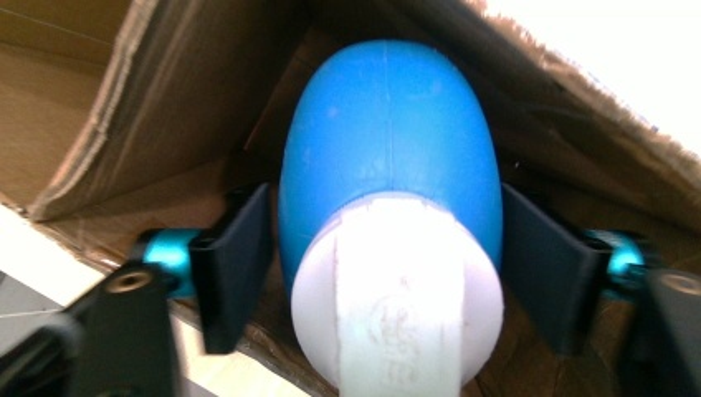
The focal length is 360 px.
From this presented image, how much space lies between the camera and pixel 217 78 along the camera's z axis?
12.4cm

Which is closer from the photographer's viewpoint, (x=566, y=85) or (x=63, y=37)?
(x=566, y=85)

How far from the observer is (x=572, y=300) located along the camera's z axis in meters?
0.071

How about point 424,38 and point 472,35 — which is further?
point 424,38

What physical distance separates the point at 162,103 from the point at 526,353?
0.150 m

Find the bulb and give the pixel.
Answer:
[389, 141]

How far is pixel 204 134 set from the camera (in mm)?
143

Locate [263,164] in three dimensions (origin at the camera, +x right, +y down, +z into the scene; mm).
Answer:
(-54, -21, 228)

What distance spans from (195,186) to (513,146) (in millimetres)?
136

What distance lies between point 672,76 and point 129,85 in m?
0.292

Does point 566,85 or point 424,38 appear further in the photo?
point 424,38

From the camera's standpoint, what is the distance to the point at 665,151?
7.4cm

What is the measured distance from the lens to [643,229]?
114 mm

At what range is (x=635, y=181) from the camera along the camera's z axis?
3.71 inches

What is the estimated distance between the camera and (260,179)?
0.205m

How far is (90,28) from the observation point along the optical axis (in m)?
0.186

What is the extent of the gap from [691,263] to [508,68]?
7.6cm

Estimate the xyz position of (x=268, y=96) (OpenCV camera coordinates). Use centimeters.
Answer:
(-4.9, -6.2, 21.9)
